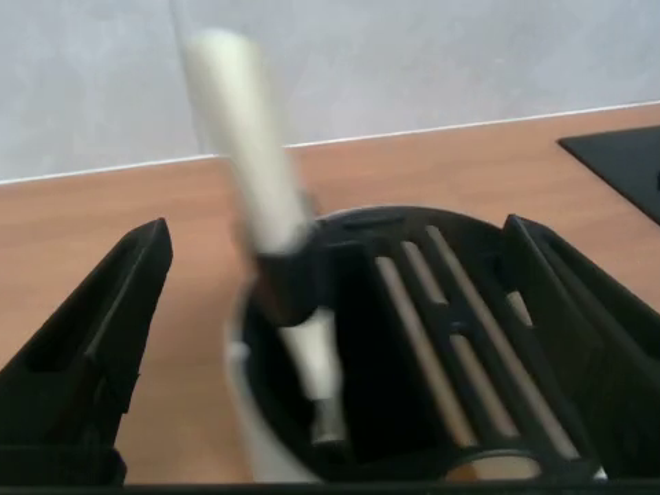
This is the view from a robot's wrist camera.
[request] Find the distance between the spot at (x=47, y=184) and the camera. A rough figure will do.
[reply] 0.58 m from the camera.
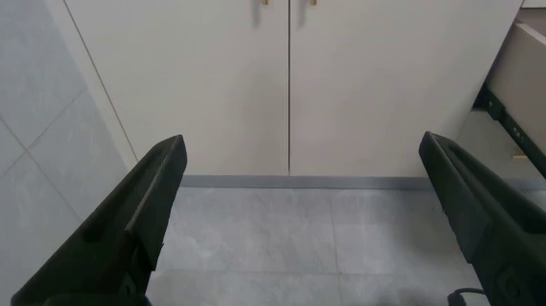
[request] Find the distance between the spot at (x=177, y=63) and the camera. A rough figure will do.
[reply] 0.65 m from the camera.
